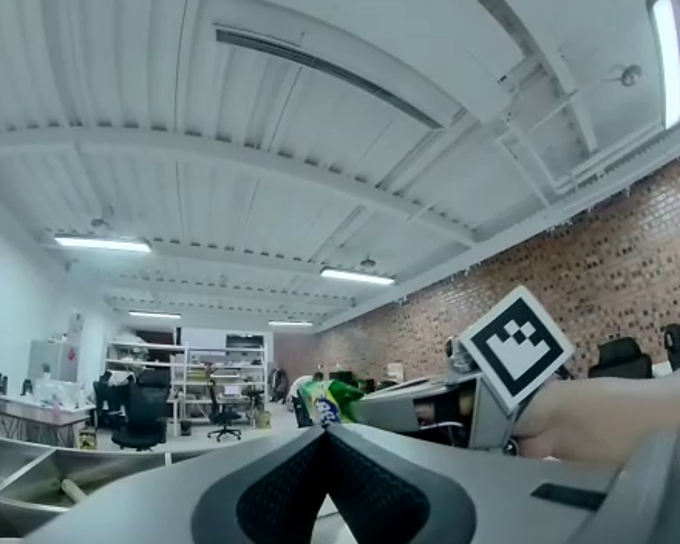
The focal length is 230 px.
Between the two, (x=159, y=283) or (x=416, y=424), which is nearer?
(x=416, y=424)

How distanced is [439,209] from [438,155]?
0.836 metres

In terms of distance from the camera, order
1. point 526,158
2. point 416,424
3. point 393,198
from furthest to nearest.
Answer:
point 393,198 → point 526,158 → point 416,424

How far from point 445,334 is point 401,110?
9.579 feet

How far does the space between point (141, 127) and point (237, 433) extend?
14.028ft

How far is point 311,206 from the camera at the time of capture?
8.267 ft

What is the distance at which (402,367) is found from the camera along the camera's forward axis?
3.590m

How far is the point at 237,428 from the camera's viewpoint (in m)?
3.243

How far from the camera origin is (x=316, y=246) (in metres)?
3.271

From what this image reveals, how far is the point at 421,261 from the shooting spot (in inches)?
150.08

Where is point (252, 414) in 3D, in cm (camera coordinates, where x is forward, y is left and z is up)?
(344.8, 154.5, -249.0)

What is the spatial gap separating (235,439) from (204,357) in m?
1.638

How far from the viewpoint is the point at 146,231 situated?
2291 millimetres

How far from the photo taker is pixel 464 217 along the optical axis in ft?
9.209

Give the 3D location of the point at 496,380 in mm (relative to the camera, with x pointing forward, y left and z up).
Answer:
(129, -107, -69)

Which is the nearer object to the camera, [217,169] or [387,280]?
[217,169]

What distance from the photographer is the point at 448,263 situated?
3408mm

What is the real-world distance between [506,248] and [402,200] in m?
1.576

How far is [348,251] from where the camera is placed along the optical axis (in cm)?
342.9

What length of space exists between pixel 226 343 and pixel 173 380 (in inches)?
52.29

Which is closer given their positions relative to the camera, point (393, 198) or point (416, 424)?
point (416, 424)

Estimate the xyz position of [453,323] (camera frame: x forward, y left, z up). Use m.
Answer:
(3.153, -1.662, -0.715)

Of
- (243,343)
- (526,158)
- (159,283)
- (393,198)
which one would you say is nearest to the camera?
(526,158)
